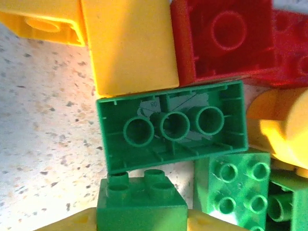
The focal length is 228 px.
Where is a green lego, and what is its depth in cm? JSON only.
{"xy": [143, 224], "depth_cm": 8.1}
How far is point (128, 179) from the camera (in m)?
0.10
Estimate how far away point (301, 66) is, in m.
0.10
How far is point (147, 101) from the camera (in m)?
0.12
